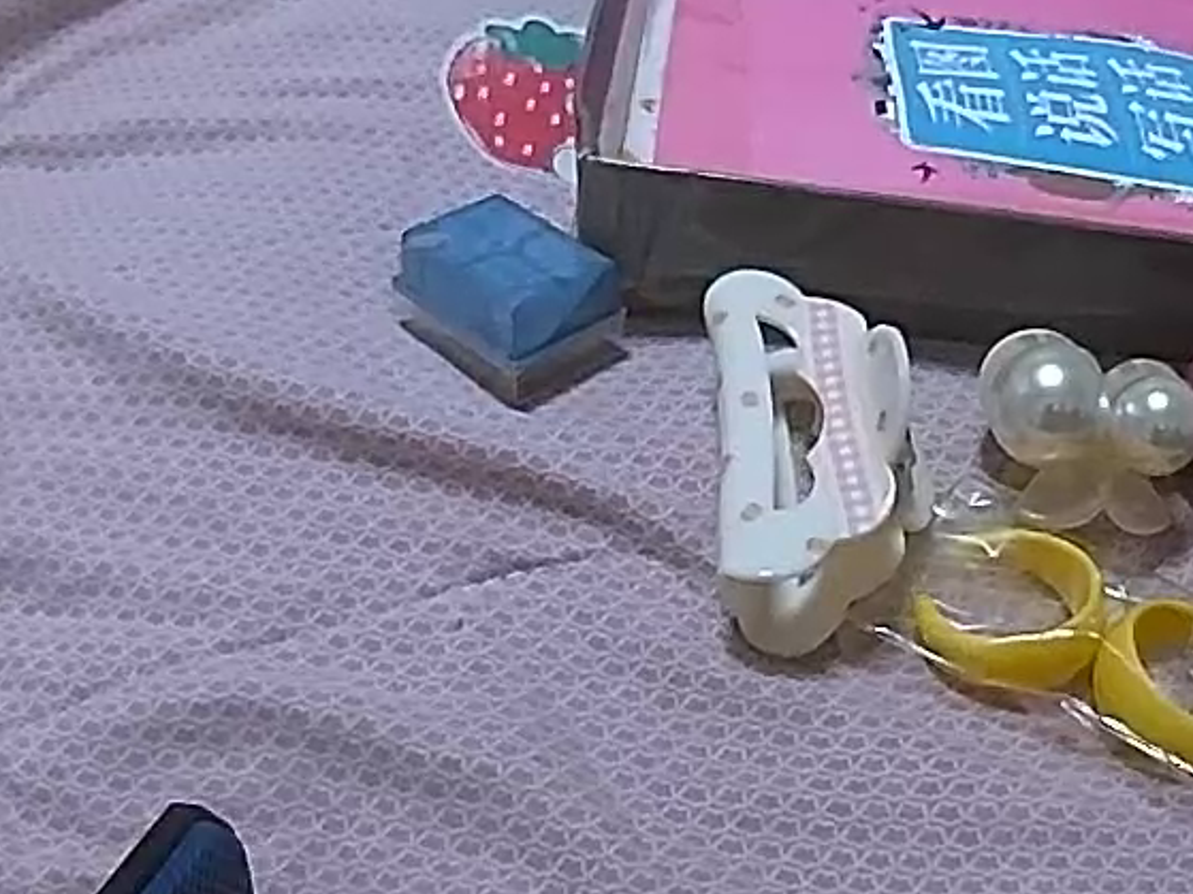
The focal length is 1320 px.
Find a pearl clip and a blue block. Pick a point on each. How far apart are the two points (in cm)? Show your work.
Pearl clip: at (1083, 406), depth ≈ 24.9 cm
Blue block: at (506, 291), depth ≈ 26.6 cm
Offset in the image plane ≈ 11.7 cm
Depth offset = 26.6 - 24.9 = 1.7 cm
Straight-line distance = √(offset in the image plane² + depth offset²) = √(11.7² + 1.7²) = 11.8 cm
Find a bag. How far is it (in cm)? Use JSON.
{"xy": [1095, 649], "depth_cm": 23.3}
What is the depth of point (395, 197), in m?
0.32
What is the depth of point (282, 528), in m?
0.24
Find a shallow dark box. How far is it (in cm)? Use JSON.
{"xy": [1123, 308], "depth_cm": 29.3}
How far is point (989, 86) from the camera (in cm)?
38.1
